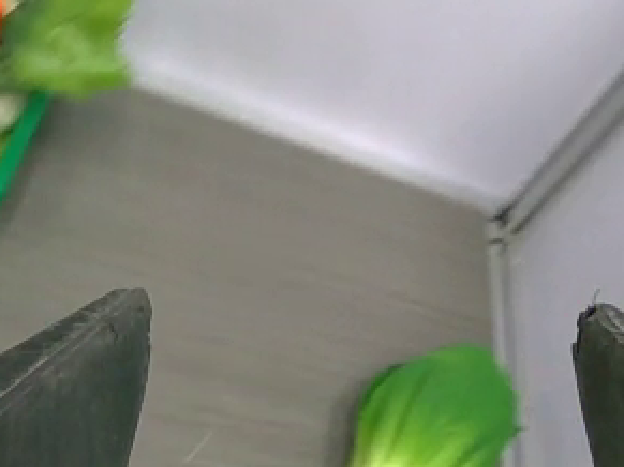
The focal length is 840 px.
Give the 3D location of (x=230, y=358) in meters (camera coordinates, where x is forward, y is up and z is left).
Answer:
(0.614, -0.090, 0.058)

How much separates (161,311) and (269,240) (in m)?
0.12

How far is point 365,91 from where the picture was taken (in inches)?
30.27

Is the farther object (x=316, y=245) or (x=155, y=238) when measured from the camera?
(x=316, y=245)

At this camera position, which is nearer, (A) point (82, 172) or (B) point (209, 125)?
(A) point (82, 172)

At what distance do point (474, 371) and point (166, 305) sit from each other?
228mm

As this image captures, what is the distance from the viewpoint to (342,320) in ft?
2.21

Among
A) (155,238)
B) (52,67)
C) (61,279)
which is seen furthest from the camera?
(155,238)

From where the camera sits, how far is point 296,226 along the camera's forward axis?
0.71 metres

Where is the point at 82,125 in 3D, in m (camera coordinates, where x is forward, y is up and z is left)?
(0.692, 0.088, 0.185)

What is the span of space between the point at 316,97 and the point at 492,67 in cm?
16.4

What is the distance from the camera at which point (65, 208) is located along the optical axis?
63.7 centimetres

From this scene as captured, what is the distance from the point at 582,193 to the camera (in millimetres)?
750

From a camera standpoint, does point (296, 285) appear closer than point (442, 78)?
Yes

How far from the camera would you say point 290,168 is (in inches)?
29.62

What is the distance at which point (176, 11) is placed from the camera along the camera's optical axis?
0.73m

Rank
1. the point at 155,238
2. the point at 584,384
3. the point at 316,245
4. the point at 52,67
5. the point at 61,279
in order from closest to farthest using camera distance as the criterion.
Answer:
the point at 584,384
the point at 52,67
the point at 61,279
the point at 155,238
the point at 316,245

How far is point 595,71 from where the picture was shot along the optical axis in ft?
2.39

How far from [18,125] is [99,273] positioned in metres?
0.12

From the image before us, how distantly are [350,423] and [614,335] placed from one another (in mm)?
511

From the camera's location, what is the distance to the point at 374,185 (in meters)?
0.78

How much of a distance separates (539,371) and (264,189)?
282 millimetres

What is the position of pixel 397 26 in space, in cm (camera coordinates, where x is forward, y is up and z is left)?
(71.5, 17.8, -7.4)
